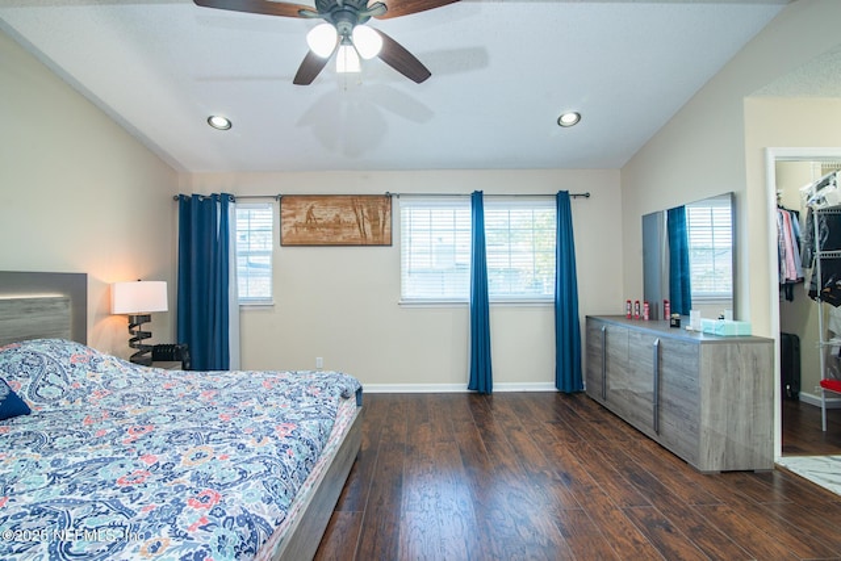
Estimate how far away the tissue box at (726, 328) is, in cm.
241.8
